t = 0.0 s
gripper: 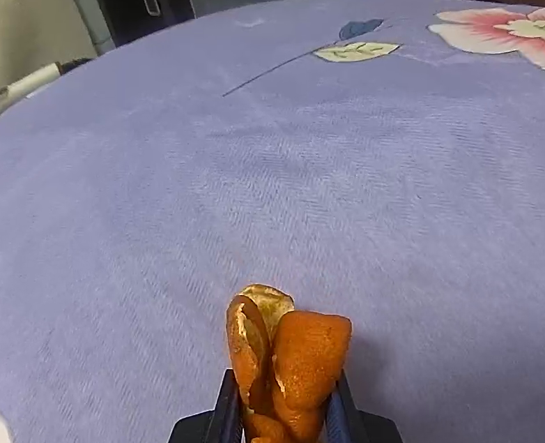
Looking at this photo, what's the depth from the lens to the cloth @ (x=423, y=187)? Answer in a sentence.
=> The distance between the camera and the cloth @ (x=423, y=187) comes out to 17.0 cm.
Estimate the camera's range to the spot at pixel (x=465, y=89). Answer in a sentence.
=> The camera is separated from the spot at pixel (x=465, y=89) by 19.9 cm.
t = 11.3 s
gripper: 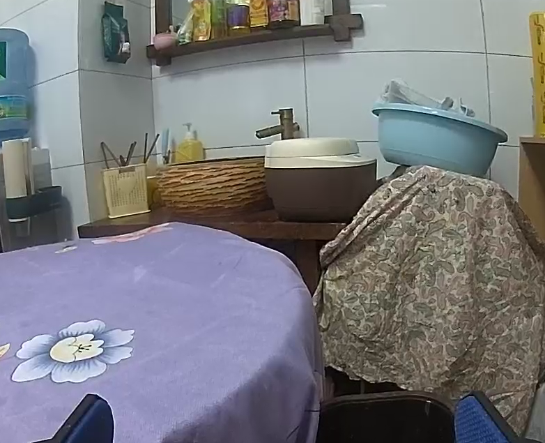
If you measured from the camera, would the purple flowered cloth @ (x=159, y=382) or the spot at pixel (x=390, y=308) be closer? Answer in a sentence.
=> When the purple flowered cloth @ (x=159, y=382) and the spot at pixel (x=390, y=308) are compared by distance to the camera, the closer is the purple flowered cloth @ (x=159, y=382).
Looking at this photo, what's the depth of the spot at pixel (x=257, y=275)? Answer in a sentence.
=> Along the camera's viewing axis, the spot at pixel (x=257, y=275) is 54.4 cm out.
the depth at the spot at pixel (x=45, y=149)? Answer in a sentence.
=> Looking through the camera, the spot at pixel (x=45, y=149) is about 124.6 cm away.
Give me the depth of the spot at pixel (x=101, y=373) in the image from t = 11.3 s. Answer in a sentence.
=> The camera sees the spot at pixel (x=101, y=373) in the image from t = 11.3 s at a depth of 34.1 cm.
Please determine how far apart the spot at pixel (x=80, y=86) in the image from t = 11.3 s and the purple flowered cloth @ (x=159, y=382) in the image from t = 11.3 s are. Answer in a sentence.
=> The segment joining the spot at pixel (x=80, y=86) in the image from t = 11.3 s and the purple flowered cloth @ (x=159, y=382) in the image from t = 11.3 s has a length of 113.2 cm.
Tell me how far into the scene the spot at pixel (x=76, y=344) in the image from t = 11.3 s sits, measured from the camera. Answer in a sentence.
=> From where the picture was taken, the spot at pixel (x=76, y=344) in the image from t = 11.3 s is about 39.7 cm away.
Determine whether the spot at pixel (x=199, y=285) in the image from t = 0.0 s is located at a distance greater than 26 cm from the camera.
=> No
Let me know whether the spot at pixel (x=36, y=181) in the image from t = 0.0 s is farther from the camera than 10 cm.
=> Yes
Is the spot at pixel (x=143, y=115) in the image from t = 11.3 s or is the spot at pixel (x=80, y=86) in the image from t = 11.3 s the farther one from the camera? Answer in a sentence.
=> Looking at the spot at pixel (x=143, y=115) in the image from t = 11.3 s and the spot at pixel (x=80, y=86) in the image from t = 11.3 s, the one further back is the spot at pixel (x=143, y=115) in the image from t = 11.3 s.
